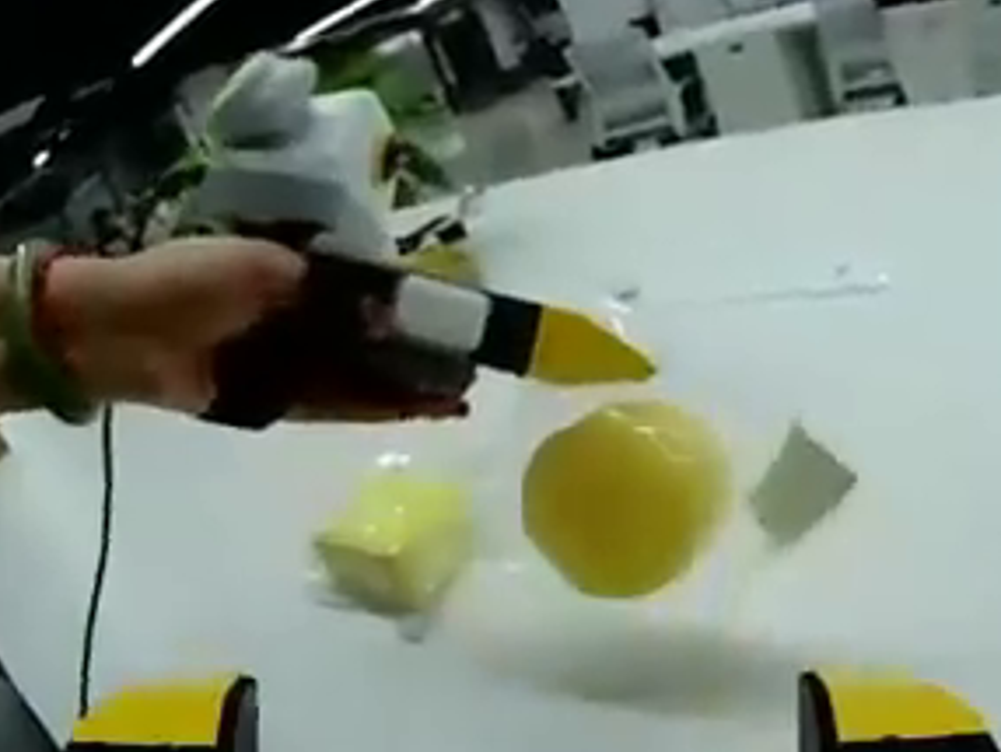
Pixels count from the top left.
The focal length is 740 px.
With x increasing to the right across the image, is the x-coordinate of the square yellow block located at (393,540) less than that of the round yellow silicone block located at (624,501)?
yes
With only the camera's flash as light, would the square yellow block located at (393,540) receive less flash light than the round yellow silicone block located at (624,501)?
yes
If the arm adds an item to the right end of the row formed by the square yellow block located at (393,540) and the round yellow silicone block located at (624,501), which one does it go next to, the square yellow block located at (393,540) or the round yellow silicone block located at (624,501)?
the round yellow silicone block
